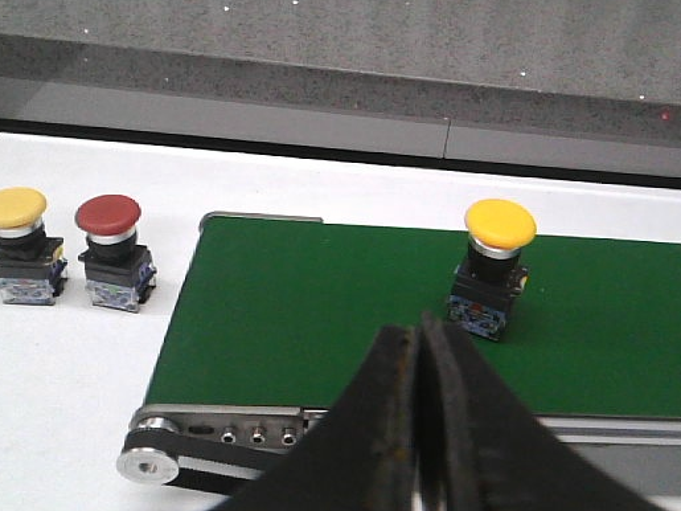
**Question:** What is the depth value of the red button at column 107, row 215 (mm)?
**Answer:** The depth is 411 millimetres.

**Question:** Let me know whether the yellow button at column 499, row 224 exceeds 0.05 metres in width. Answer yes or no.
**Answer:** no

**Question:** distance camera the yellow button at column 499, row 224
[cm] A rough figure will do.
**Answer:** Approximately 34 centimetres.

